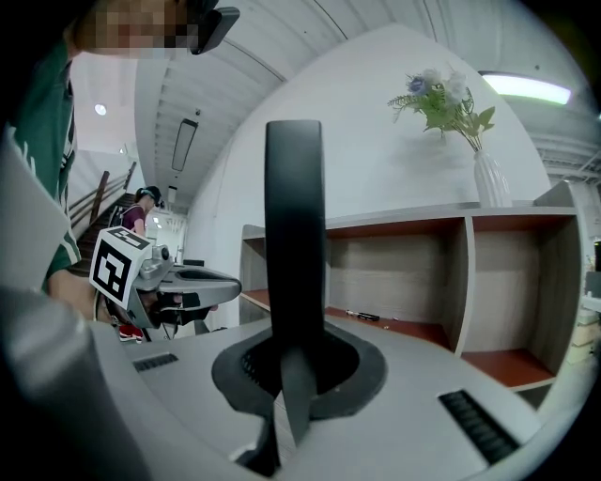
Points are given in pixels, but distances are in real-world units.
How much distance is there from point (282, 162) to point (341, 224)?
253mm

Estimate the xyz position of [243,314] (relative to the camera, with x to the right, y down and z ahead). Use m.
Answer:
(-0.250, 0.315, 0.543)

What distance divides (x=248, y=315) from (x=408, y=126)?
934mm

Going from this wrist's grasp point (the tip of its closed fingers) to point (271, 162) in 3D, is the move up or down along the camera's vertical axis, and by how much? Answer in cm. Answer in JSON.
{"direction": "up", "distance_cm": 8.9}

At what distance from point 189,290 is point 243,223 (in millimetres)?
832

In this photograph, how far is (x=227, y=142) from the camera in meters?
1.78

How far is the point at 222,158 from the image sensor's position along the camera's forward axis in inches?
69.70

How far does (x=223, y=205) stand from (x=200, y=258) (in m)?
1.03

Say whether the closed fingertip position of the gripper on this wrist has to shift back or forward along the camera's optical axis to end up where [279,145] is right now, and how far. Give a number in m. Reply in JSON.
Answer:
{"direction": "back", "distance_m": 0.048}

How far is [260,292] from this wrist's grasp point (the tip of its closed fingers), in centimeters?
50.7

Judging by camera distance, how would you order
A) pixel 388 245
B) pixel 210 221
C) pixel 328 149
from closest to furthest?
pixel 388 245, pixel 328 149, pixel 210 221

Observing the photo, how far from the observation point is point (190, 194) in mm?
3592

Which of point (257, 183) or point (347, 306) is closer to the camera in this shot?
point (347, 306)

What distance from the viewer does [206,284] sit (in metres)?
0.14

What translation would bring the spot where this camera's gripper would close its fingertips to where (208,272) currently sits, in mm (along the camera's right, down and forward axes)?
(-131, -6, 77)

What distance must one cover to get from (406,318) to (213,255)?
1531 millimetres

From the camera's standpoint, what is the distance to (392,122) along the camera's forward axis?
0.35 meters

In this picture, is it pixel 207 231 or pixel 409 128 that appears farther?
pixel 207 231

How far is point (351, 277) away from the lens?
1.290 feet

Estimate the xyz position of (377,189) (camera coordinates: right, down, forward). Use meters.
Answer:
(0.224, -0.152, 0.377)

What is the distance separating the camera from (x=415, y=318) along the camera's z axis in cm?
26.8

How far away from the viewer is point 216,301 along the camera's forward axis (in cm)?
14.7

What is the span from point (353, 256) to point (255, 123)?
151.3 cm

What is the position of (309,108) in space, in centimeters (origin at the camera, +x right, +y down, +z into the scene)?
(4.1, -74.1, 62.5)

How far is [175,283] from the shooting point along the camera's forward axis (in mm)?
123

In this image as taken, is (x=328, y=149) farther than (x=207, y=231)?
No

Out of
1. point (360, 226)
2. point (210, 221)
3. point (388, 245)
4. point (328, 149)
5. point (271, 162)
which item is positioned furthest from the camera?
point (210, 221)
